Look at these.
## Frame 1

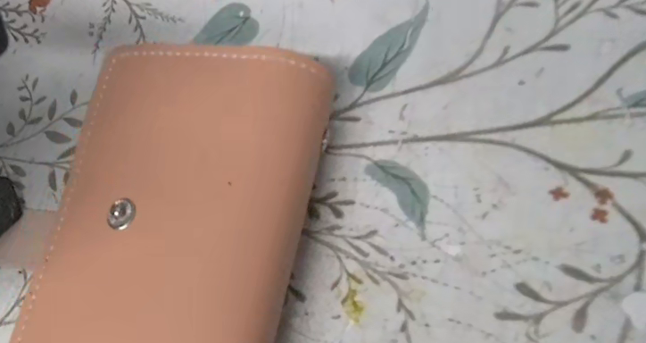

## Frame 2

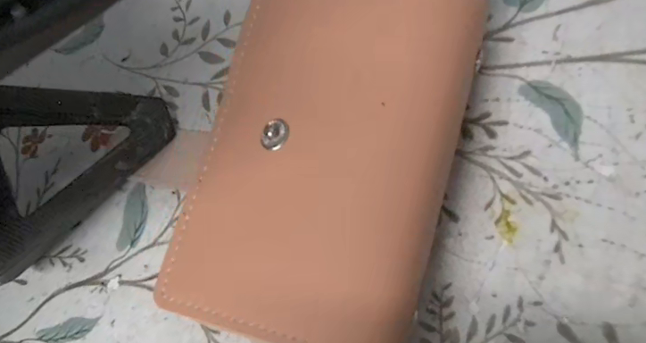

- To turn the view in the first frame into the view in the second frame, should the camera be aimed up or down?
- Down.
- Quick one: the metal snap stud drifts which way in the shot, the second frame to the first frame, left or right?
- Left.
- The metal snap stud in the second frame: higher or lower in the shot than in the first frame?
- Higher.
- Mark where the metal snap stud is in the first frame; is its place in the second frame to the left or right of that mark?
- Right.
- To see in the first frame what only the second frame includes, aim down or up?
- Down.
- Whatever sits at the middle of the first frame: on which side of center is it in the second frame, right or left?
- Right.
